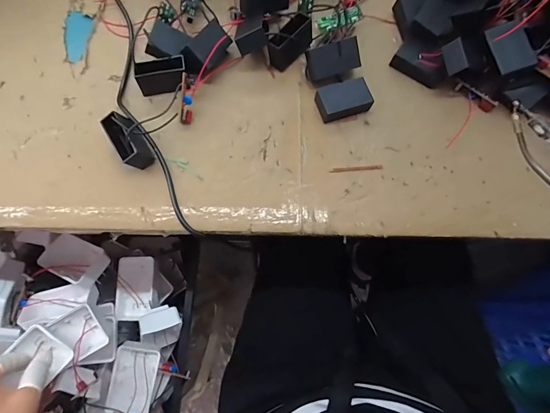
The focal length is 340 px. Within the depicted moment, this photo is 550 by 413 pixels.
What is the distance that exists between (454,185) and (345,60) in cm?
15.7

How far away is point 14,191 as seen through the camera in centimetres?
30.2

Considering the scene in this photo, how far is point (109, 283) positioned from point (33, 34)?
1.071 feet

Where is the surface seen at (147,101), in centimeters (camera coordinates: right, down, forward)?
(-12.8, -10.5, 33.1)

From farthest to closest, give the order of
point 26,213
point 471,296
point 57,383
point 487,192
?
point 471,296
point 57,383
point 487,192
point 26,213

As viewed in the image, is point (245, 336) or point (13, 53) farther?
point (245, 336)

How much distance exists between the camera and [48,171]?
12.10 inches

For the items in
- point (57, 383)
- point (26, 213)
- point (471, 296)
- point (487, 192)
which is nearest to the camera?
point (26, 213)

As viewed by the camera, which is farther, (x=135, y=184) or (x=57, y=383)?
(x=57, y=383)

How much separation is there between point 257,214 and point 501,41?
0.270m

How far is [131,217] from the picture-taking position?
301mm

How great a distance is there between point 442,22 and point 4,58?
44.4 cm

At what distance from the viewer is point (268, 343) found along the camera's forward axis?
468mm

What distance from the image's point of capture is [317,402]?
0.380 m

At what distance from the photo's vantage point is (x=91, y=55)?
341 millimetres

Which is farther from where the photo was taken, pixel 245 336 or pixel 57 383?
pixel 245 336

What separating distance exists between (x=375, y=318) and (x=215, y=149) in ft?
1.145

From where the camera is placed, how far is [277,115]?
33.4 cm

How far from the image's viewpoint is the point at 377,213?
0.316 m

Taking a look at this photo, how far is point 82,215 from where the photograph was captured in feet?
0.976

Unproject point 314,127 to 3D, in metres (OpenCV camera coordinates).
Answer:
(0.038, -0.077, 0.332)

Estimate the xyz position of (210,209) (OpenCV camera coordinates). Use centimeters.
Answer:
(-6.0, 0.3, 30.6)

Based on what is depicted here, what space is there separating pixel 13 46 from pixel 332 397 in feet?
1.677
